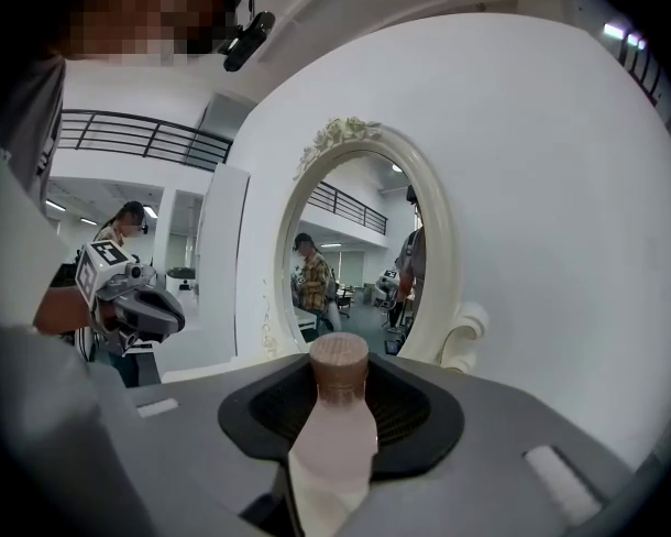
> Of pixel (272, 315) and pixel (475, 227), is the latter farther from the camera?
No.
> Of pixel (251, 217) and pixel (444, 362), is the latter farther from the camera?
No.
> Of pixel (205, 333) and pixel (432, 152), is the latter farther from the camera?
No.
